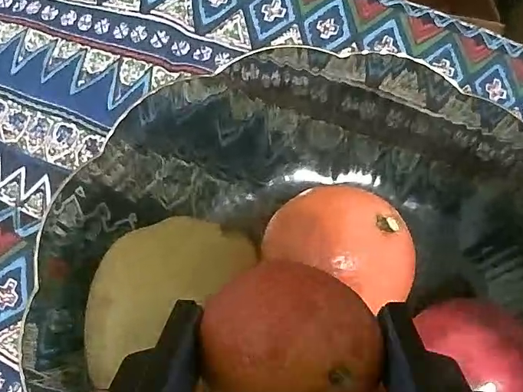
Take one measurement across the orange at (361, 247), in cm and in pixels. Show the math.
Real span ≈ 5.6 cm
Edge pixels: (281, 207), (415, 274)
Apparent span = sqrt((415 - 281)^2 + (274 - 207)^2) = 150 px
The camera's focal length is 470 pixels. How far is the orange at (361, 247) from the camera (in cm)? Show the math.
Depth = focal length * real span / apparent span = 470 * 5.6 / 150 = 17.5 cm
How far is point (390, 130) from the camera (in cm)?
24.3
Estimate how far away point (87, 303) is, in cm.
15.2
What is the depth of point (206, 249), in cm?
16.4
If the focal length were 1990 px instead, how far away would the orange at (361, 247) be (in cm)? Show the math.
Depth = focal length * real span / apparent span = 1990 * 5.6 / 150 = 74.3 cm
